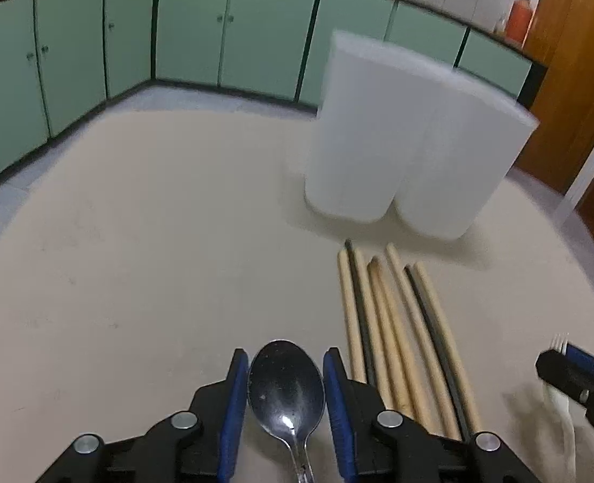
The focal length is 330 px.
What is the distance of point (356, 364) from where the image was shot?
0.157 m

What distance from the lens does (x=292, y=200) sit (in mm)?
246

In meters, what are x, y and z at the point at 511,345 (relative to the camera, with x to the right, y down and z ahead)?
(0.152, 0.069, 0.186)

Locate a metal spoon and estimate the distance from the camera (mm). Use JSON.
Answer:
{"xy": [287, 390], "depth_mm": 112}

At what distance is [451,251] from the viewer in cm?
24.3

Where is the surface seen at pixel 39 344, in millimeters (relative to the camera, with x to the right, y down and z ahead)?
(-134, 50, 126)

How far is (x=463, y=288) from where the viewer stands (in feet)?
0.710

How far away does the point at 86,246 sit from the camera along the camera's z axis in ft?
0.584

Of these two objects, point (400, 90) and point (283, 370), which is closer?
point (283, 370)

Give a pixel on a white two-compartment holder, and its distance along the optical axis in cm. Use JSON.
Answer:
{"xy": [404, 143], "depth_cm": 19.9}

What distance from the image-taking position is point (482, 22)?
1.453 m

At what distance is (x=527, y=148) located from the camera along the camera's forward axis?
1.876 m

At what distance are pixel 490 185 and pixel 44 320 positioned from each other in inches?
12.05

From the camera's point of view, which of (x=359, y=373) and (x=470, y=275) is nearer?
(x=359, y=373)

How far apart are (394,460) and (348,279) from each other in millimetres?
138

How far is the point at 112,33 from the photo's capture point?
122.8cm

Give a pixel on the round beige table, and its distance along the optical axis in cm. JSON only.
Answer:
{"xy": [125, 256], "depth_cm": 17.9}

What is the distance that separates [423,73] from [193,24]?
6.069 ft

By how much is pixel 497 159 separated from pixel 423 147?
0.058 metres

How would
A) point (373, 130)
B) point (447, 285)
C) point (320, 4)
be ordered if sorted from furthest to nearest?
point (320, 4)
point (447, 285)
point (373, 130)
